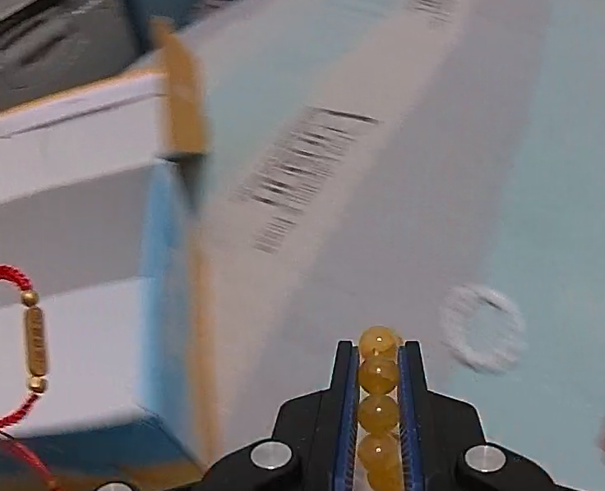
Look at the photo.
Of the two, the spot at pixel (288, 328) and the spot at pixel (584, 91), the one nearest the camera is the spot at pixel (288, 328).
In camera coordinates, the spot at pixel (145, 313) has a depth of 11 inches.
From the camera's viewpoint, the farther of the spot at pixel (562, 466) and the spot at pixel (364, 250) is the spot at pixel (364, 250).
